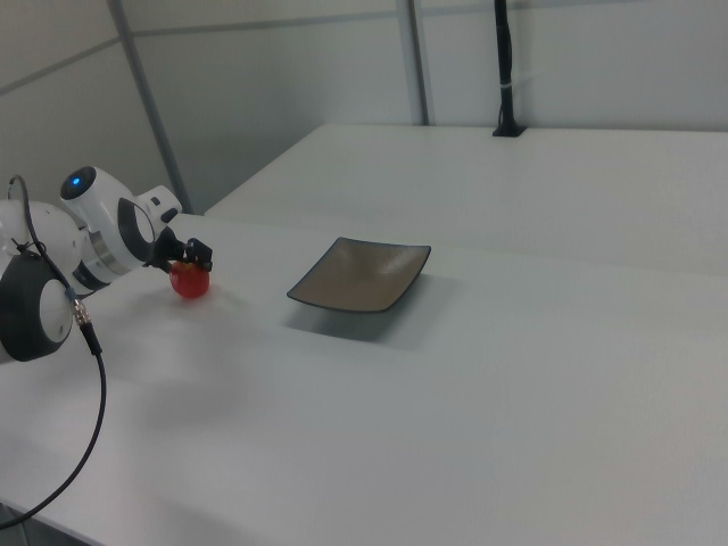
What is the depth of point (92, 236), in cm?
109.0
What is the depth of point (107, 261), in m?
1.091
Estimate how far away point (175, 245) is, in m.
1.298
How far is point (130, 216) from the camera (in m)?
1.108
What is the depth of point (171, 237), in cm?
128.6
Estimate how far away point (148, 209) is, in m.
1.217
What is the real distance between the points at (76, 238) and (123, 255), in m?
0.198
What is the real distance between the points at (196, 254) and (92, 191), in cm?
26.2
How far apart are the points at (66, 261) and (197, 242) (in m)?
0.443
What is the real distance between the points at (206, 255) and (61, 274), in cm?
46.1
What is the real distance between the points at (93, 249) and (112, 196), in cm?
9.4
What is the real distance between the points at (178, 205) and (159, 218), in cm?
4.0
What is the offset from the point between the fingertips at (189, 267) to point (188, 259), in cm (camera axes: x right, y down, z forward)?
1.7, -1.5, -7.5
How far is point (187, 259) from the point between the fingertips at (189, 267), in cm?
7.9
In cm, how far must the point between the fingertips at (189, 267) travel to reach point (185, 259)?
8.0
